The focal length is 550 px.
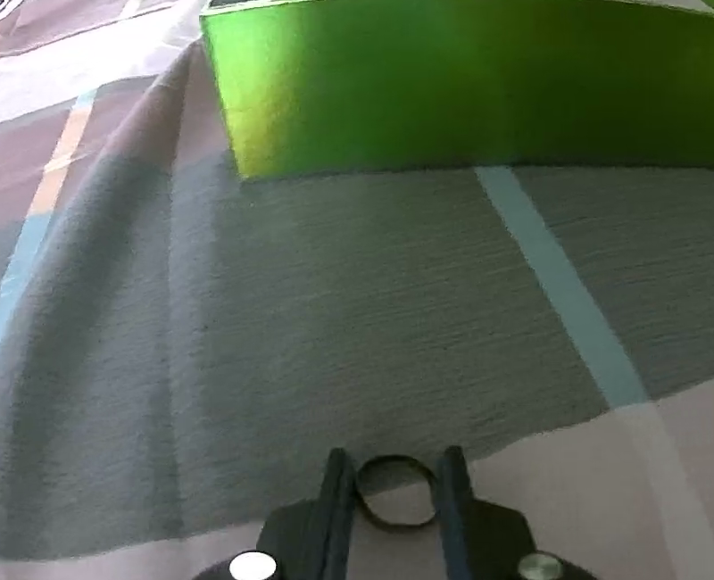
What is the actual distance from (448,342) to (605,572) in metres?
0.077

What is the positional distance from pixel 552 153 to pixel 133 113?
7.39 inches

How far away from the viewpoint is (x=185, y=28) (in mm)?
341

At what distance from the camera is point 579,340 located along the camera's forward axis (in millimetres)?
152

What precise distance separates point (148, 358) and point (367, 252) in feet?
0.256

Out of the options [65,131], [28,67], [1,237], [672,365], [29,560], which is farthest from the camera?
[28,67]

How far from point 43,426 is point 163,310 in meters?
0.054

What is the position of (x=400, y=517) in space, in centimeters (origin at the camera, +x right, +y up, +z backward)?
(1.0, -5.3, -12.1)

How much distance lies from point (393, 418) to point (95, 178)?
153 millimetres

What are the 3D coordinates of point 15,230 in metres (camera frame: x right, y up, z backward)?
(-0.153, 0.029, -0.211)

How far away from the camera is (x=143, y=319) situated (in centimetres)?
16.8

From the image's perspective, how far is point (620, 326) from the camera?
0.154m

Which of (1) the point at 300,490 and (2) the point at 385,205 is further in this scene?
(2) the point at 385,205

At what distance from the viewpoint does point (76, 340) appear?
0.159 metres

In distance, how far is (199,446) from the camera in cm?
13.7

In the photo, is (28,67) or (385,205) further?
(28,67)

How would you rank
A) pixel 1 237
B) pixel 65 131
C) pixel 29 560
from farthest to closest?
pixel 65 131 → pixel 1 237 → pixel 29 560

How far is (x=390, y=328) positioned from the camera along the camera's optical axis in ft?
0.524

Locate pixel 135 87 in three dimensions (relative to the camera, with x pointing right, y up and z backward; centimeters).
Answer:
(-13.1, 11.9, -28.9)

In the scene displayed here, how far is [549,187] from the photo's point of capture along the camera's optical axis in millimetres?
200

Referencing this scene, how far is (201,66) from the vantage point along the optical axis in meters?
0.277

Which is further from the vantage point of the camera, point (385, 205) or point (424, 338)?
point (385, 205)

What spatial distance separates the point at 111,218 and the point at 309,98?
0.086 metres
